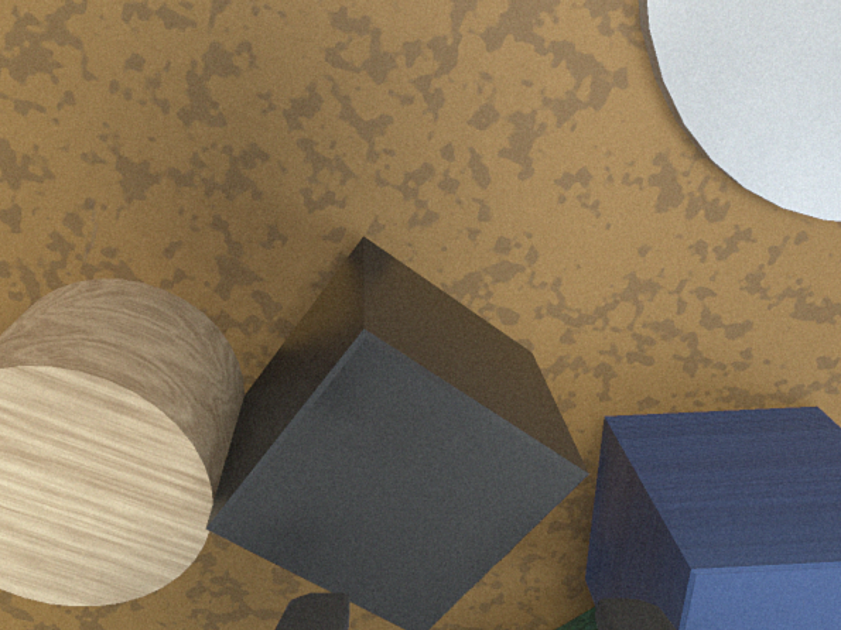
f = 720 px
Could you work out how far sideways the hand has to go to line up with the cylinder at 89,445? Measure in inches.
2.2 in left.
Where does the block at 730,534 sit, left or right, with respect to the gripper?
Right.
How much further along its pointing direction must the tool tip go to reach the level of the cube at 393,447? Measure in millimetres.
About 24 mm.
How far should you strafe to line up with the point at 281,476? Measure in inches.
1.0 in left.
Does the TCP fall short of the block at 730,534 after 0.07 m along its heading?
No.
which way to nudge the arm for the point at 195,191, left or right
Left.
